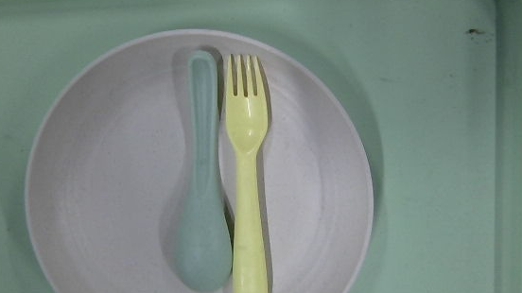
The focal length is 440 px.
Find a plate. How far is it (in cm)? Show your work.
Position in the image: (109, 163)
Edges: (34, 143), (365, 252)
Size in pixels = sqrt((365 - 34)**2 + (252 - 143)**2) = 348 px
True size ~ 19.8 cm
Depth = focal length * true size / size in pixels = 440 * 19.8 / 348 = 25.0 cm
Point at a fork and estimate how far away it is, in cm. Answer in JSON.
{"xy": [246, 95], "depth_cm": 26.1}
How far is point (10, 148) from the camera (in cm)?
27.2
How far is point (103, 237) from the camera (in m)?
0.278
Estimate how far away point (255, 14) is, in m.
0.264
